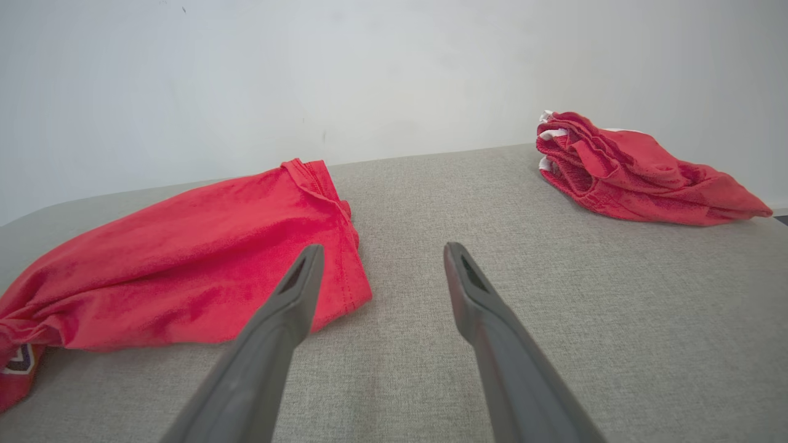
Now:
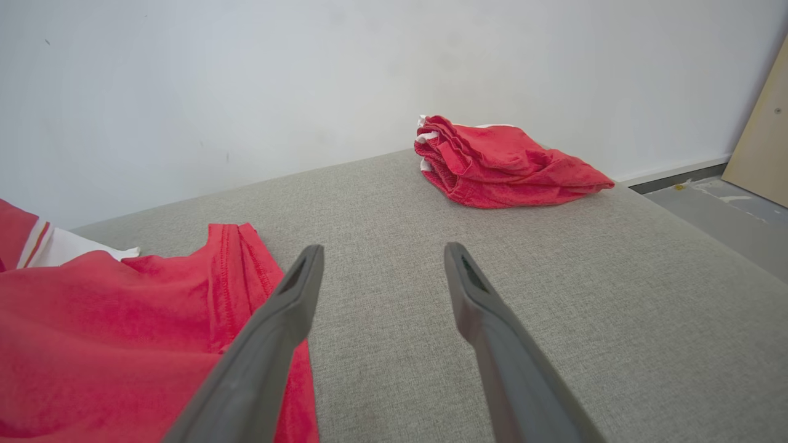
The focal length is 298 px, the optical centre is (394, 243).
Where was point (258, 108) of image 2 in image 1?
[362, 90]
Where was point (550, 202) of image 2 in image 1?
[697, 222]
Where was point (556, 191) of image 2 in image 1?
[705, 211]
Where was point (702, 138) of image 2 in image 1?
out of view
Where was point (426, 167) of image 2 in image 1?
[545, 166]
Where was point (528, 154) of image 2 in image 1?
[679, 165]
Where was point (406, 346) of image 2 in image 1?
[543, 351]
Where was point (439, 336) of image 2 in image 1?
[580, 348]
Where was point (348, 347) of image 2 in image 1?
hidden
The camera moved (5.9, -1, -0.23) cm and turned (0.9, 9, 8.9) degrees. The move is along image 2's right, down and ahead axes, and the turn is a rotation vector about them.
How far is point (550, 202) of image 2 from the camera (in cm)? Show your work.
In image 1: (697, 222)
Lens distortion: too large to triangulate
Depth ≈ 26.8 cm
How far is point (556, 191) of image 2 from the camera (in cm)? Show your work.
In image 1: (705, 211)
Lens distortion: too large to triangulate
Depth ≈ 26.9 cm
